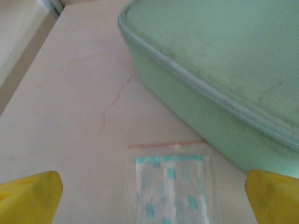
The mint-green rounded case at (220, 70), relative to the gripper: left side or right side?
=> right
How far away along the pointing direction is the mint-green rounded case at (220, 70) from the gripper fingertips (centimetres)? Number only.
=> 5.3
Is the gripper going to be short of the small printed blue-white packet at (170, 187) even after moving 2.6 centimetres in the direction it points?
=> yes
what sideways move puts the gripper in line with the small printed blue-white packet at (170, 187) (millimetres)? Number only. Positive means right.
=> +18
